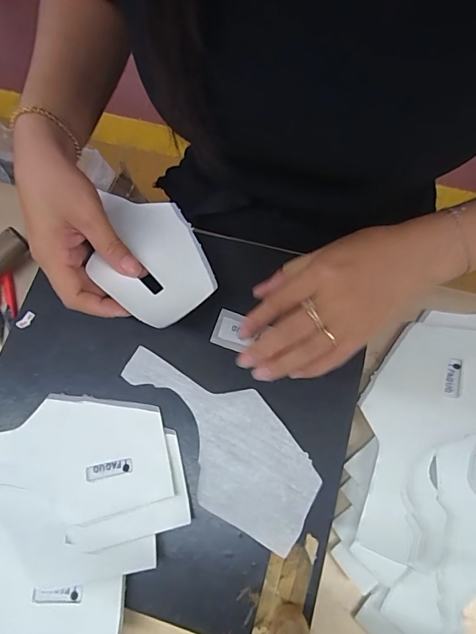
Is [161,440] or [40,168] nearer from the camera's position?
[40,168]

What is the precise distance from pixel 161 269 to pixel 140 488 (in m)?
0.171

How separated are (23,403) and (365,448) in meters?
0.285

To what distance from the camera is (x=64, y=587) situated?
0.288 metres

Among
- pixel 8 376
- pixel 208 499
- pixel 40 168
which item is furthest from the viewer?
pixel 8 376

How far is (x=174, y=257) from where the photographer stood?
337 mm

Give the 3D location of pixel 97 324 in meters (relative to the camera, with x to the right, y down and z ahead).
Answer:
(-0.124, 0.007, 0.359)

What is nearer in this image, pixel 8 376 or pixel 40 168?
pixel 40 168

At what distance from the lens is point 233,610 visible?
292 millimetres

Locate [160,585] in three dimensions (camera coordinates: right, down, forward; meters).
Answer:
(-0.057, 0.199, 0.300)

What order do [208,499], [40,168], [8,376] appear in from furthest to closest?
[8,376]
[208,499]
[40,168]

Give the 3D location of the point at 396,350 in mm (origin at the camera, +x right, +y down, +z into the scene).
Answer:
(140, 29, 359)

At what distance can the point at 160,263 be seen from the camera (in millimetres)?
331

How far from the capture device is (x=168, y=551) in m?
0.306

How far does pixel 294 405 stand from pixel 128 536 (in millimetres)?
157

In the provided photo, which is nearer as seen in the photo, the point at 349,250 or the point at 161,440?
the point at 349,250

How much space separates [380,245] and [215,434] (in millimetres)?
190

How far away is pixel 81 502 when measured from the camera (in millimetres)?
305

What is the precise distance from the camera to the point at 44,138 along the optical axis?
0.945 ft

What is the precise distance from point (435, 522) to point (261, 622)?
14.5cm

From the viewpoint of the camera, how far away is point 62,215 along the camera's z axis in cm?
28.7

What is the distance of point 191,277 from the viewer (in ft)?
1.094

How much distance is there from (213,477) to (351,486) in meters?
0.113
